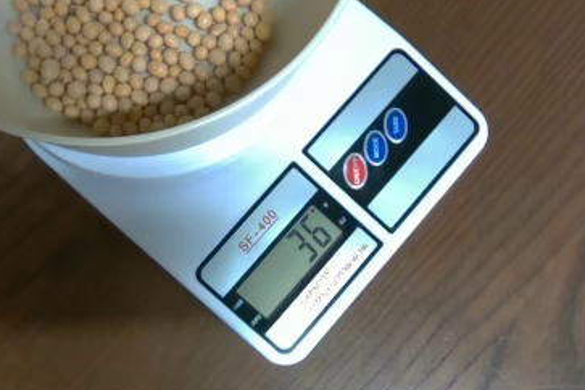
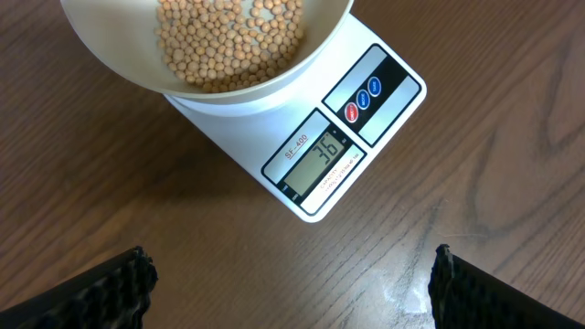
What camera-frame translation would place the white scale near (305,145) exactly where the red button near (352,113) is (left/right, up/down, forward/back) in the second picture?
Right 0.038 meters / up 0.026 meters / forward 0.005 meters

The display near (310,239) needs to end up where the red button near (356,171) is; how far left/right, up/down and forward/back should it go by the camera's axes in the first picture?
Right 0.022 meters / up 0.031 meters / forward 0.004 meters

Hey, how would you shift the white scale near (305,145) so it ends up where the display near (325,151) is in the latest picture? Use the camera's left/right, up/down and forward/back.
Right 0.016 meters / down 0.004 meters / forward 0.002 meters

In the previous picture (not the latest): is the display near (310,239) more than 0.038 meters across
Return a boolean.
False

